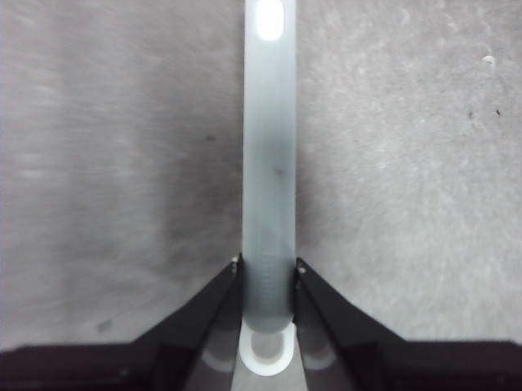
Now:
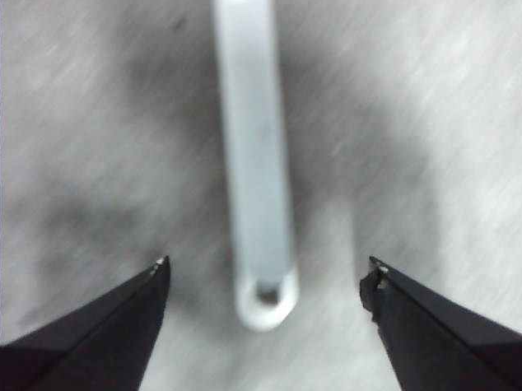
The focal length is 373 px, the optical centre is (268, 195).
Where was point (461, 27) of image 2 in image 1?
[380, 139]
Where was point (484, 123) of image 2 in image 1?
[398, 198]
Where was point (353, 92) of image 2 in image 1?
[314, 179]
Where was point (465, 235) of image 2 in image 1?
[389, 269]
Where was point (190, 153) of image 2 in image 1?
[212, 216]
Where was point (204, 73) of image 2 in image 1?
[222, 167]
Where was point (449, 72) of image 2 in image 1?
[374, 166]
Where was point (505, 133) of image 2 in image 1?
[412, 204]
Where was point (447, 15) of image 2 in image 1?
[371, 132]
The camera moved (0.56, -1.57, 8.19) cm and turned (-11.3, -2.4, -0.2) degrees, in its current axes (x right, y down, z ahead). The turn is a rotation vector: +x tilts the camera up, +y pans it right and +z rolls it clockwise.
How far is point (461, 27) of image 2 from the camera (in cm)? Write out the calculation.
Match in image 1: (380, 139)
Lens distortion: small
Without the rotation = (380, 139) rotated by (11.3, 2.4, 0.2) degrees = (404, 59)
Parallax in x = 404 - 461 = -57 px
Pixels from centre = 404 - 268 = 136 px
Depth = (focal length * move right - pixels from centre * move ahead) / parallax = (373 * 0.56 - 136 * 8.19) / (-57) = (208.88 - 1113.84) / (-57) = -904.96 / (-57) = 15.9 cm
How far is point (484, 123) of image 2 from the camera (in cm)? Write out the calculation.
Match in image 1: (398, 198)
Lens distortion: small
Without the rotation = (398, 198) rotated by (11.3, 2.4, 0.2) degrees = (419, 124)
Parallax in x = 419 - 484 = -65 px
Pixels from centre = 419 - 268 = 151 px
Depth = (focal length * move right - pixels from centre * move ahead) / parallax = (373 * 0.56 - 151 * 8.19) / (-65) = (208.88 - 1236.69) / (-65) = -1027.81 / (-65) = 15.8 cm
